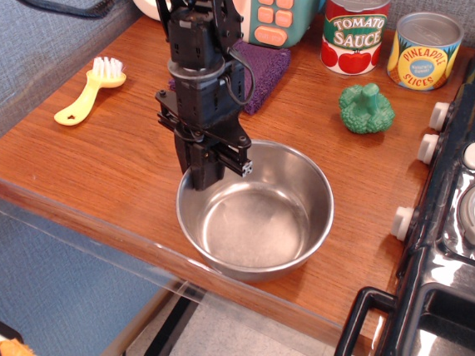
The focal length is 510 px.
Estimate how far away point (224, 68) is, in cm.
35.0
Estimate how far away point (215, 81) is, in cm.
35.4
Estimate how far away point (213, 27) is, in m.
0.331
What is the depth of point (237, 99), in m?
0.379
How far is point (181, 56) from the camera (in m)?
0.341
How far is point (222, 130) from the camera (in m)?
0.366
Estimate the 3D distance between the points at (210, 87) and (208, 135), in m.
0.035
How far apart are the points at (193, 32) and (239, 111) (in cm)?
8.1
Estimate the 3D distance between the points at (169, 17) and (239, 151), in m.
0.104
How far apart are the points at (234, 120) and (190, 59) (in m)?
0.060
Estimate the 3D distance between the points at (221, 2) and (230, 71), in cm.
5.7
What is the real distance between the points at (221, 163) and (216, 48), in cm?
8.6
